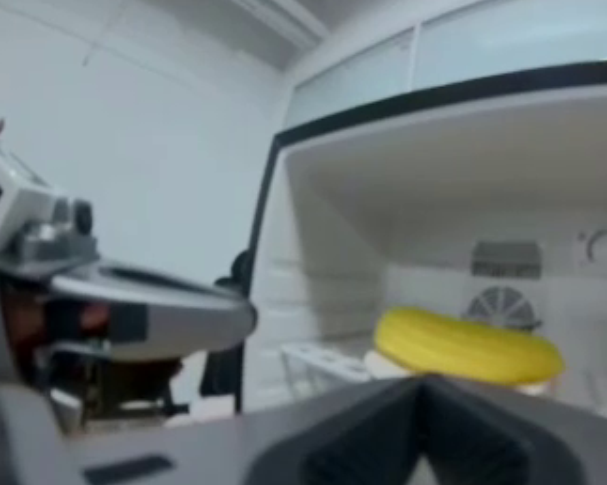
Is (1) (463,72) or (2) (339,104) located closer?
(1) (463,72)

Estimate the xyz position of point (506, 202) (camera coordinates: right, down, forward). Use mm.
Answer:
(211, -45, 246)

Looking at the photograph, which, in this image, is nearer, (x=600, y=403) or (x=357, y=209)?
(x=600, y=403)

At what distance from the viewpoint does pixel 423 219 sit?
1.198 ft

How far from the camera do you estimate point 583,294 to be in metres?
0.193

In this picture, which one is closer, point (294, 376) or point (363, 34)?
point (294, 376)

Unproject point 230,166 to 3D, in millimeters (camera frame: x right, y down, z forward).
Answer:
(-479, -474, 1882)

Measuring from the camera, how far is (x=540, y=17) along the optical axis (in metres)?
0.628

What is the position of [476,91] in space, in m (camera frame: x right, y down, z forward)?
(0.098, -0.096, 0.138)

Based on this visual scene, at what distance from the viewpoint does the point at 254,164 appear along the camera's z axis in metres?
1.980

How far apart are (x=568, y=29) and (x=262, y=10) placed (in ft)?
5.952

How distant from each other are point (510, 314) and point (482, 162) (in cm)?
18.3

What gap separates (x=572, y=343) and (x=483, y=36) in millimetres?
1206

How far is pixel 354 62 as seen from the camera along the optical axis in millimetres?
1467

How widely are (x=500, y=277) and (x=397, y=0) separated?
1818 millimetres

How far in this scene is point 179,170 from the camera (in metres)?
1.711

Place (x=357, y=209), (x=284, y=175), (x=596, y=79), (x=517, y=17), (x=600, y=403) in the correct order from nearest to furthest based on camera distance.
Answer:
(x=596, y=79), (x=600, y=403), (x=284, y=175), (x=357, y=209), (x=517, y=17)

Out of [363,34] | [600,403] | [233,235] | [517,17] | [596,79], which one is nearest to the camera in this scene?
[596,79]

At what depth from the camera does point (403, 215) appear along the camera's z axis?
1.279ft

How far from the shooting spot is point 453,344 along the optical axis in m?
0.163

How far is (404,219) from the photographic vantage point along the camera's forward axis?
1.278ft

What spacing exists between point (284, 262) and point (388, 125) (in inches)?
6.41

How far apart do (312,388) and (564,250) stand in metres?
0.325
